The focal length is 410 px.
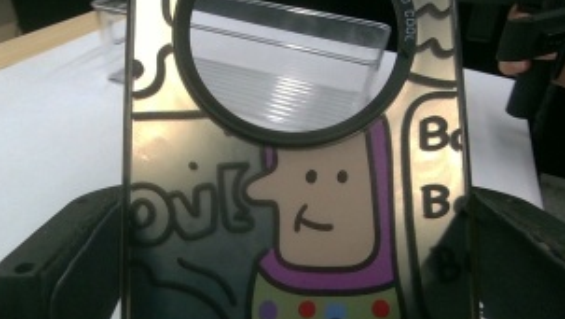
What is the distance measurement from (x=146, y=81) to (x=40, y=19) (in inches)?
56.97

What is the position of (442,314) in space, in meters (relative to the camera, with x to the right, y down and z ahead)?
(0.031, 0.031, 0.080)

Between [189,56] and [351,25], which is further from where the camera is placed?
[351,25]

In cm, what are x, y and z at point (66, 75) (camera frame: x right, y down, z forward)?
(-21.5, -8.3, 39.2)

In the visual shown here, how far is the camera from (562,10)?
242 mm

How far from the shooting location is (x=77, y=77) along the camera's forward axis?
39.0cm

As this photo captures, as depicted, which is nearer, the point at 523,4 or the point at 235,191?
the point at 235,191

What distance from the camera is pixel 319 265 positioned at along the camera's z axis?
3.16 inches

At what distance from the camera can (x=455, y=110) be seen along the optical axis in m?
0.088

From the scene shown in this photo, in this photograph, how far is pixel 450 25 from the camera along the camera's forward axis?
92mm

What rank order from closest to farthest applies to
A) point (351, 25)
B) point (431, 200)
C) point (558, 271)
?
point (558, 271) < point (431, 200) < point (351, 25)

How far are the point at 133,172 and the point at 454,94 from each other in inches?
2.73

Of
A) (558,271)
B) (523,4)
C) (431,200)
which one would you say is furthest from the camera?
(523,4)

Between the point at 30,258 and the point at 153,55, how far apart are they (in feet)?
0.158

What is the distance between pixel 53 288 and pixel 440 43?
88 millimetres

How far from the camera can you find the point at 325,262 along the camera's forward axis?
3.16 inches

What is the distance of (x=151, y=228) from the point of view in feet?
0.260

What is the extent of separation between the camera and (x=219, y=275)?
0.258 feet

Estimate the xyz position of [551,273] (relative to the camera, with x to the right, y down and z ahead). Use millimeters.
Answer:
(41, 18, 64)

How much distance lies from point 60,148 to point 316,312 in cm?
28.6

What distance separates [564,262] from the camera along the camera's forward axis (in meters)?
0.062

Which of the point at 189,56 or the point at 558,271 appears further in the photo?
the point at 189,56

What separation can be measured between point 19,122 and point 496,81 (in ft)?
1.665
